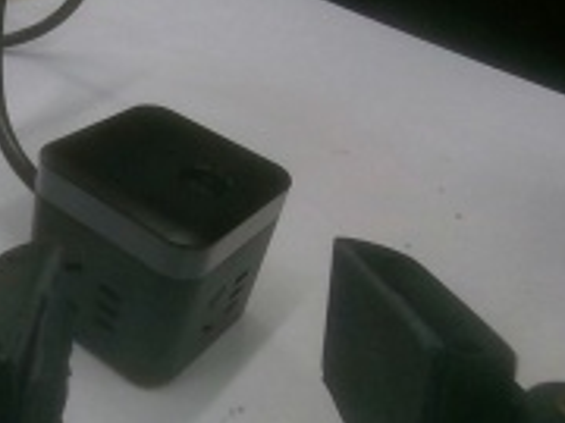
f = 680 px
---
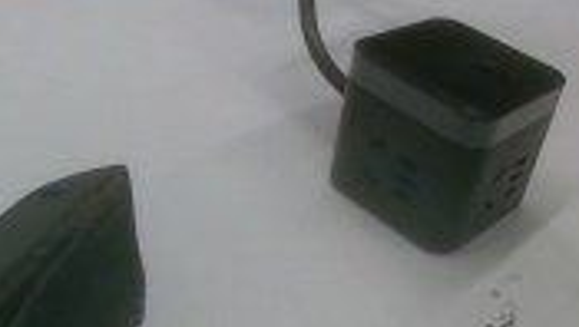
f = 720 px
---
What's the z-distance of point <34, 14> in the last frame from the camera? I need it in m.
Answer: ~0.352 m
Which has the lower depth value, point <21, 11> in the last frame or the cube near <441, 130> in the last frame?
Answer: the cube near <441, 130> in the last frame
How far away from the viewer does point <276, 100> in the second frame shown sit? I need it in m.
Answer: ~0.317 m
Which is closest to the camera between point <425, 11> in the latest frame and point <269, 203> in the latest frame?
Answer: point <269, 203> in the latest frame
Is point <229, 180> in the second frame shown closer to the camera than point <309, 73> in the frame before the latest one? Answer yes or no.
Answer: yes
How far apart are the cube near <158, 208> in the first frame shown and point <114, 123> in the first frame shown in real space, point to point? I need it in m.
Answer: ~0.044 m
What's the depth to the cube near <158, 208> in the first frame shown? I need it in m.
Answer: ~0.178 m
